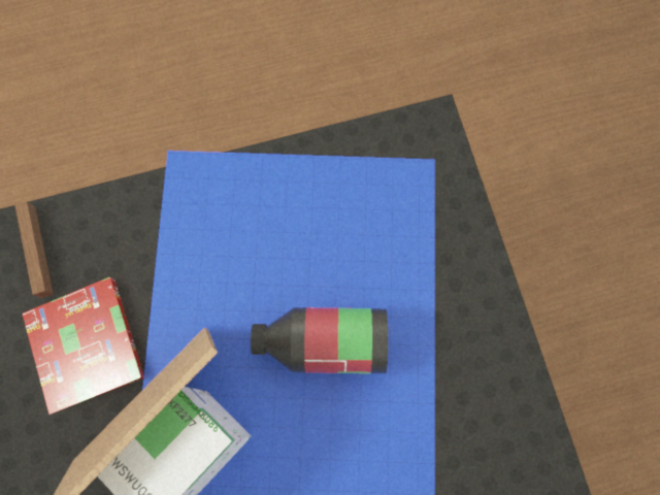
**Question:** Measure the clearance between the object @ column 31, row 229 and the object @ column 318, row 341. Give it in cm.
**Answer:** 22

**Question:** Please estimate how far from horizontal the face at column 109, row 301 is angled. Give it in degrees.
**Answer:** 8

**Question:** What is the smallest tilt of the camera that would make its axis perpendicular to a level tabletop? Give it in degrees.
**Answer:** 14

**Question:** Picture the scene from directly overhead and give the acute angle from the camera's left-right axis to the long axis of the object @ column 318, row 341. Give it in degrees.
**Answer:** 1

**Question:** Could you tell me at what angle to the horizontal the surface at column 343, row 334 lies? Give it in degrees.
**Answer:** 4

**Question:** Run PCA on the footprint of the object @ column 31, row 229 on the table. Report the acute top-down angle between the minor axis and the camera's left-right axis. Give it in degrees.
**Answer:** 15

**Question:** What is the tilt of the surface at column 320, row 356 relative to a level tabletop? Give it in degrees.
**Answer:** 35

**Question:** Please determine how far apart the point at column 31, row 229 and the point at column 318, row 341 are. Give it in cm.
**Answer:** 33

